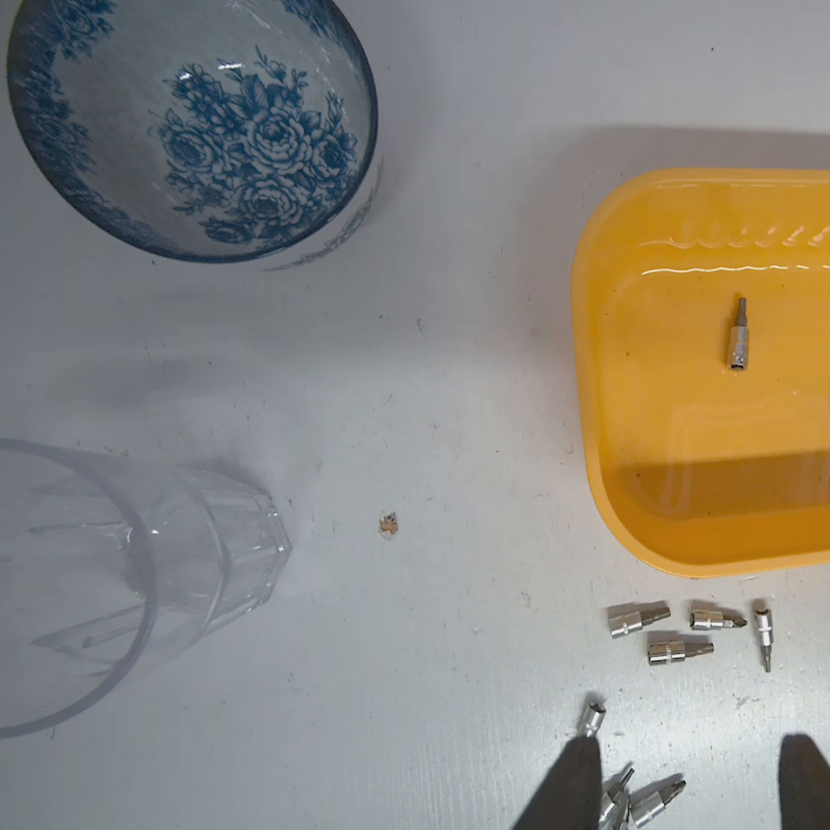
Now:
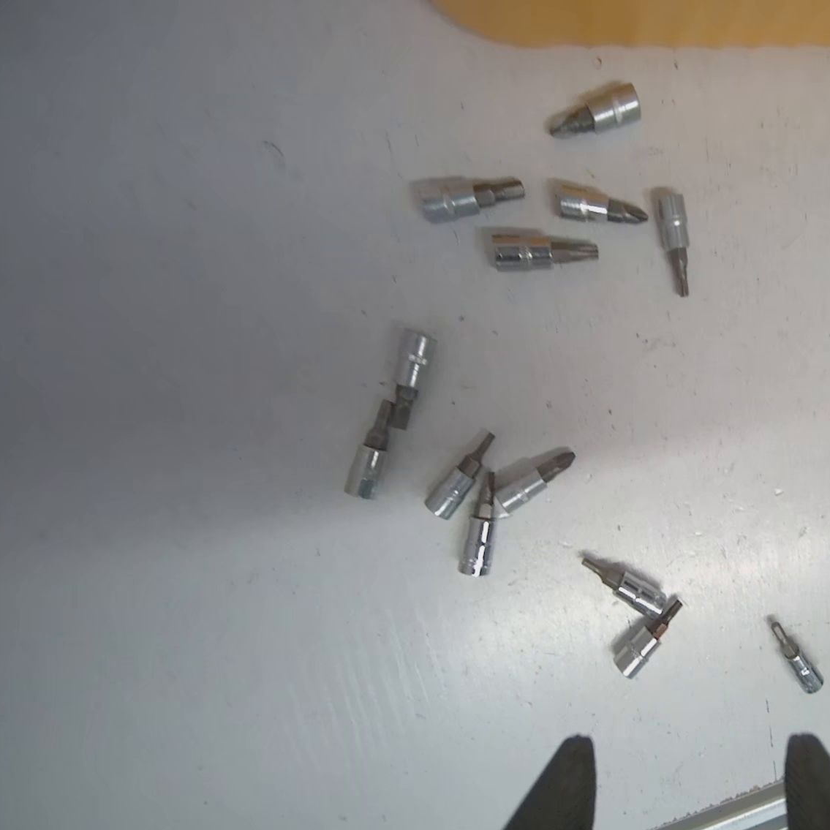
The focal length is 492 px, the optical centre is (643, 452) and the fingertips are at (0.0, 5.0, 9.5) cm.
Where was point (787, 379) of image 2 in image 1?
out of view
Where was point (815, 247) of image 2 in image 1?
out of view
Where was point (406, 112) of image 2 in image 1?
[604, 568]
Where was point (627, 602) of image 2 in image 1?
out of view
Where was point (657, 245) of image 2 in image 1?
[752, 637]
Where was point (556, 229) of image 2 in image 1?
[688, 631]
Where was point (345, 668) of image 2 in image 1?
out of view
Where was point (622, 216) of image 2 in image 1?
[731, 625]
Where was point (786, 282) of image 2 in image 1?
out of view
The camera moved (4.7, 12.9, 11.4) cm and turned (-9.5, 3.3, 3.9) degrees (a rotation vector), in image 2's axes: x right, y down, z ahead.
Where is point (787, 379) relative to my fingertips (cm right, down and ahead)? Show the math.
Same point in image 1: out of view, so can't triangulate
Estimated depth ≈ 22.6 cm
Right of the camera ≈ 6.6 cm
Down from the camera ≈ -3.1 cm
Offset = (right, down, depth) − fingertips = (6.6, -3.1, 22.6) − (0.0, 5.0, 9.5) = (6.6, -8.1, 13.1) cm
Between the fingers? no
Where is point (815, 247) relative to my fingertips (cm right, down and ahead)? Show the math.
Same point in image 1: out of view, so can't triangulate
Estimated depth ≈ 22.1 cm
Right of the camera ≈ 7.7 cm
Down from the camera ≈ -8.7 cm
Offset = (right, down, depth) − fingertips = (7.7, -8.7, 22.1) − (0.0, 5.0, 9.5) = (7.7, -13.7, 12.6) cm
Between the fingers? no
